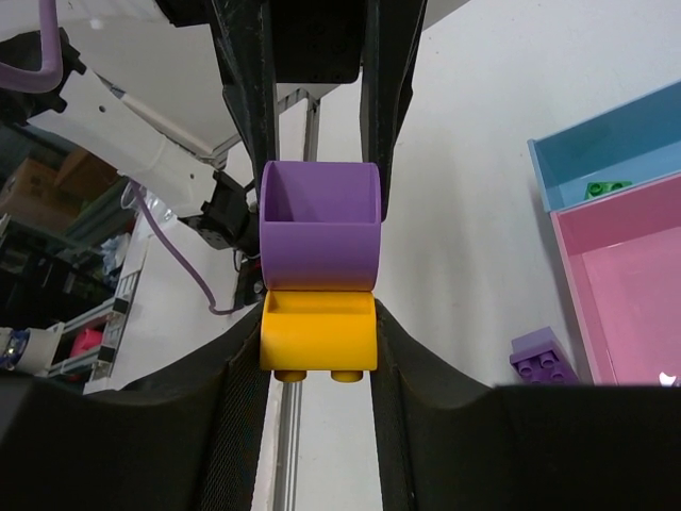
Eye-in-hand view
The purple lego seen at (545, 357) appears at a camera distance of 11.4 inches.
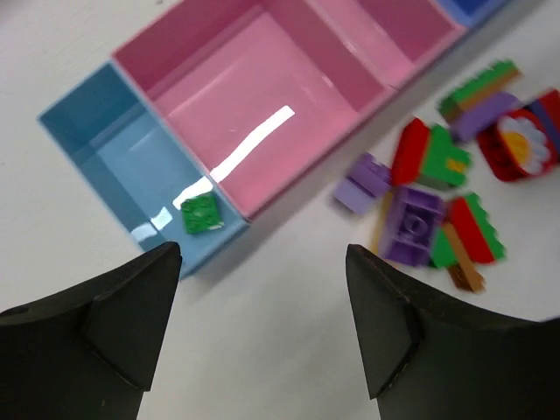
The green lego seen at (202, 214) appears at a camera distance of 12.1 inches.
